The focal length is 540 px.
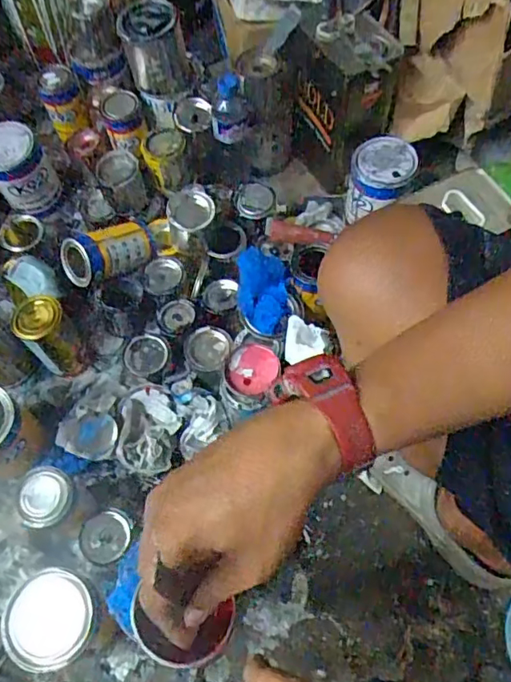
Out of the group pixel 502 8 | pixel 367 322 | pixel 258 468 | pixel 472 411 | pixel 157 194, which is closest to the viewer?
pixel 258 468

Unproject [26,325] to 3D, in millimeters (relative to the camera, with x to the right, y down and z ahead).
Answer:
(-324, -22, 750)

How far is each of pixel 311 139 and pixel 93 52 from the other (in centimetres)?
41.6

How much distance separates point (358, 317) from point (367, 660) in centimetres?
50.2

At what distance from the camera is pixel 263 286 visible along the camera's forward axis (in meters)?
0.791

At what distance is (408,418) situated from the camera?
320 mm

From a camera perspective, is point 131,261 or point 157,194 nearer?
point 131,261

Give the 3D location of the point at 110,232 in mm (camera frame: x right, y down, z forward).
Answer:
(-221, -164, 813)

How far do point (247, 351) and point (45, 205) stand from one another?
0.487 m

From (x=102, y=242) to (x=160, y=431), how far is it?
0.292m

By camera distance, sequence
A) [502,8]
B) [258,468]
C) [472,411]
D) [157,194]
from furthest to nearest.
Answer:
[157,194] → [502,8] → [472,411] → [258,468]

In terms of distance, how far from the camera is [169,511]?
30.1 centimetres

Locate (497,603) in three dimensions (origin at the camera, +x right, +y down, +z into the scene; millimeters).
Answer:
(313, 340, 689)

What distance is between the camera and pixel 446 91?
0.838 meters

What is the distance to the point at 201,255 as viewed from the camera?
871mm

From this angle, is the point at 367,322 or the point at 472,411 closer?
the point at 472,411

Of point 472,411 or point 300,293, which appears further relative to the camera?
point 300,293

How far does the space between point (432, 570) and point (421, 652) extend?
102 mm

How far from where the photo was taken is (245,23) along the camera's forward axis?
91.2 cm

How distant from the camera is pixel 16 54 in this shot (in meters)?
1.111

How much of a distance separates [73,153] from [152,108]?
16.4 cm

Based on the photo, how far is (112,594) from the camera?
600mm

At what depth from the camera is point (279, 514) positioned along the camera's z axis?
294 mm
